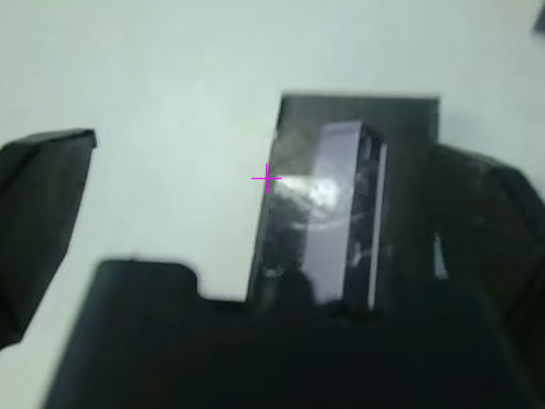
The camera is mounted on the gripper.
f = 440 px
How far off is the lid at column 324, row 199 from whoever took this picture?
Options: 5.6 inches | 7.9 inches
5.6 inches
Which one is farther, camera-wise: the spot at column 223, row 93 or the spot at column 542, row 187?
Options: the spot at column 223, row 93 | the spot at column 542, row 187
the spot at column 223, row 93
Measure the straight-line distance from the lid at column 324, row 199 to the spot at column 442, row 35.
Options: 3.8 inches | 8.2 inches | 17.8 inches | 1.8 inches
3.8 inches
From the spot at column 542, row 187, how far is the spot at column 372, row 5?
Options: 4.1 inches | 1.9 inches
4.1 inches
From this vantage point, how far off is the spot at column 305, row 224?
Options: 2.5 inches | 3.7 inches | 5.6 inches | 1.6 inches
5.6 inches
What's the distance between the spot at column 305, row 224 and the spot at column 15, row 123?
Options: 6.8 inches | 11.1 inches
6.8 inches
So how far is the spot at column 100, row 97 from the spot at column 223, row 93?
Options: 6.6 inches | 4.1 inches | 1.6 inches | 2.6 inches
2.6 inches
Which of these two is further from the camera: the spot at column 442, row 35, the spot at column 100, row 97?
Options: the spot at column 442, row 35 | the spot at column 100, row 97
the spot at column 100, row 97
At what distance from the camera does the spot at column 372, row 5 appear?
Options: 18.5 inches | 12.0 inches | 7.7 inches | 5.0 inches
7.7 inches
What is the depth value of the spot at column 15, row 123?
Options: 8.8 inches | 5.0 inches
8.8 inches
